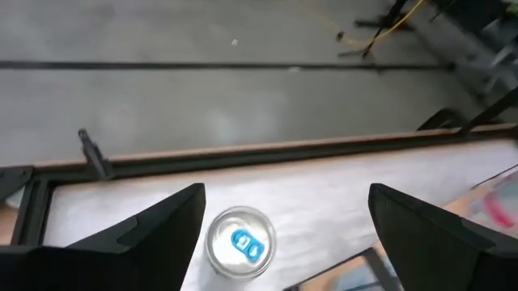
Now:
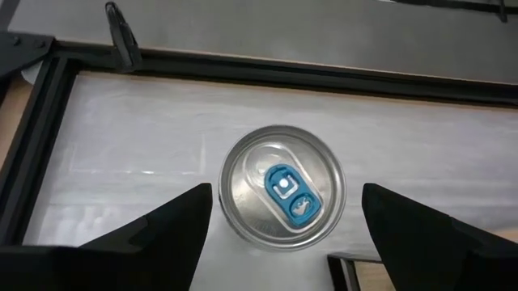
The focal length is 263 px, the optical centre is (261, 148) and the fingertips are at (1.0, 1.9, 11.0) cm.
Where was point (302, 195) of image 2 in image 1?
[253, 244]
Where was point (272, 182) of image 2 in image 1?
[236, 239]
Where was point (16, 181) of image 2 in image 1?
out of view
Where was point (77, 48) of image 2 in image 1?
[55, 169]
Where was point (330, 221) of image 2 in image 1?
[271, 256]
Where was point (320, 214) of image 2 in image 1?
[265, 253]
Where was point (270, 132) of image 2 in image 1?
[230, 212]
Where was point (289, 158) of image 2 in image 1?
[243, 225]
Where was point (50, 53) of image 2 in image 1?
[31, 179]
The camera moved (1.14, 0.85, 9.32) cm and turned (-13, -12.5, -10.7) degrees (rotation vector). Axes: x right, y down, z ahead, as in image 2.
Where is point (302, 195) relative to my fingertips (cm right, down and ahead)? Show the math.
In image 1: (253, 244)
Lens distortion: small
Corrected for the turn = (253, 244) rotated by (13, 12.5, 10.7) degrees = (298, 184)
Shift in y = 184 - 195 = -11 px
Pixels from centre = 184 - 148 = 36 px
Depth = (focal length * move down - pixels from centre * move ahead) / shift = (263 * 0.85 - 36 * 9.32) / (-11) = (223.55 - 335.52) / (-11) = -111.97 / (-11) = 10.2 cm
Right of the camera = (x - centre x) * depth / focal length = (302 - 261) * 10.2 / 263 = 1.6 cm
Down from the camera = (y - centre y) * depth / focal length = (195 - 148) * 10.2 / 263 = 1.8 cm
Offset = (right, down, depth) - fingertips = (1.6, 1.8, 10.2) - (1.0, 1.9, 11.0) = (0.6, -0.1, -0.8) cm
Between the fingers? yes
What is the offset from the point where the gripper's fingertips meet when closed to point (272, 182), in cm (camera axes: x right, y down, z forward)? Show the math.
In image 1: (236, 239)
Lens distortion: small, but the parallax is too slight for a reliable depth
Estimated depth ~ 10.2 cm
Right of the camera = (x - centre x) * depth / focal length = (272 - 261) * 10.2 / 263 = 0.4 cm
Down from the camera = (y - centre y) * depth / focal length = (182 - 148) * 10.2 / 263 = 1.3 cm
Offset = (right, down, depth) - fingertips = (0.4, 1.3, 10.2) - (1.0, 1.9, 11.0) = (-0.6, -0.6, -0.8) cm
Between the fingers? yes
